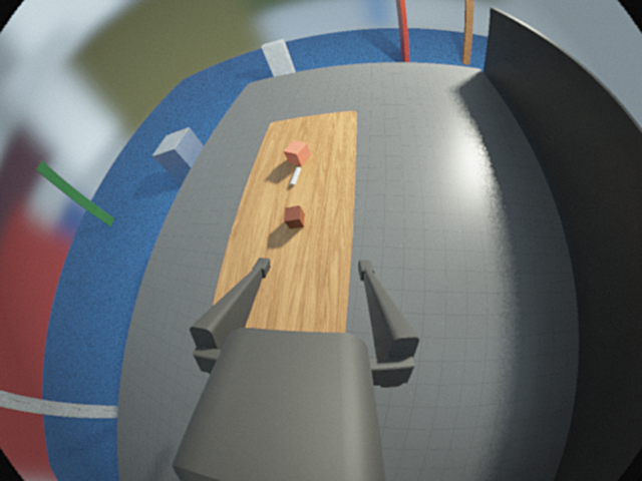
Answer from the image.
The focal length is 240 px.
Prompt: please estimate depth for the surface at column 145, row 227
(in metres)
Response: 1.79 meters

Prompt: Let me know the depth of the surface at column 543, row 162. (in metres)
Response: 0.32 meters

Prompt: How far off is the cube seen at column 294, row 216 from whoever took this picture in metres?
Response: 0.35 meters

